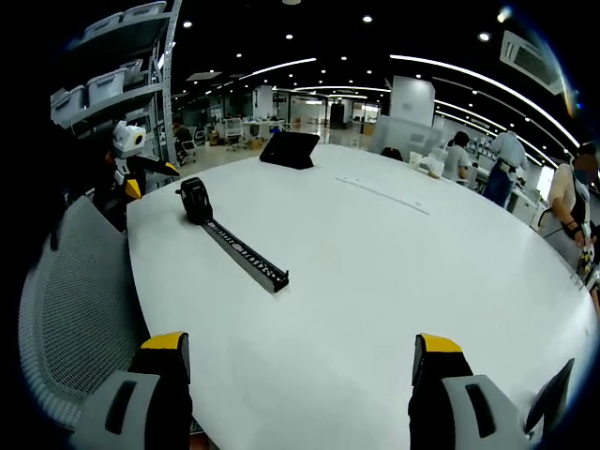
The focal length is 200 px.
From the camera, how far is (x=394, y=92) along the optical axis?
311.9cm

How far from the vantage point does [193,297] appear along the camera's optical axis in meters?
0.225

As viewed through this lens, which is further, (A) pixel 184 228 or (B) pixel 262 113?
(B) pixel 262 113

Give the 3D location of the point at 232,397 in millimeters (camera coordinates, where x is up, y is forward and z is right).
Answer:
(-147, 131, -64)

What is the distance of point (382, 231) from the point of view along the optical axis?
1.134 ft

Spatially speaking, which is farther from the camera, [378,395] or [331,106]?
[331,106]

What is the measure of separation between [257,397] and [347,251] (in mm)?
233

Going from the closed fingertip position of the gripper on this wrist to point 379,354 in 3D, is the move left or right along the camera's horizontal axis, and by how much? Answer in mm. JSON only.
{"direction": "right", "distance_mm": 75}

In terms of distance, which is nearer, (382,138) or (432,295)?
(432,295)

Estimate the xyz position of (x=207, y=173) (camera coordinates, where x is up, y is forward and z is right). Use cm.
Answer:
(23.8, 65.3, -35.3)

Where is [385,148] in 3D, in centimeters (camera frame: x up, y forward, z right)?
(50.0, 96.3, 46.5)

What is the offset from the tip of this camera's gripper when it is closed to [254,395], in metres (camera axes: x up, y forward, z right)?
(-0.081, 0.010, -0.048)

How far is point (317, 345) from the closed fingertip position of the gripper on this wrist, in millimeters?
73

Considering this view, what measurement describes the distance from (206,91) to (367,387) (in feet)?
22.668

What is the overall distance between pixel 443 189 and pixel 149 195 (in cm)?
105.5

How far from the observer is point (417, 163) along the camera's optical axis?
75.0 centimetres

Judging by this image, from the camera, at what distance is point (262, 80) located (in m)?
4.542

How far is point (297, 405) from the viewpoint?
13.0 cm

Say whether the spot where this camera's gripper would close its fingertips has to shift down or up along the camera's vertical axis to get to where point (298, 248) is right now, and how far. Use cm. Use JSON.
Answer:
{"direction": "up", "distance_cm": 4.5}

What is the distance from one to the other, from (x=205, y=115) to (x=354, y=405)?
20.962 ft

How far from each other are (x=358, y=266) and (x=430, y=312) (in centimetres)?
12.2

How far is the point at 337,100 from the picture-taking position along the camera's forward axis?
15.744 feet

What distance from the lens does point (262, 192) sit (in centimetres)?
47.1

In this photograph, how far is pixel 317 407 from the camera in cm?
12.8

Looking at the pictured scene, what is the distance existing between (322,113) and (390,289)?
600.3 cm

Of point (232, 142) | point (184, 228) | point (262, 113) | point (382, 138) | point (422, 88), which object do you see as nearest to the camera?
point (184, 228)

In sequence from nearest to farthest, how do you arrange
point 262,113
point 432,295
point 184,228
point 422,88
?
point 432,295 < point 184,228 < point 422,88 < point 262,113
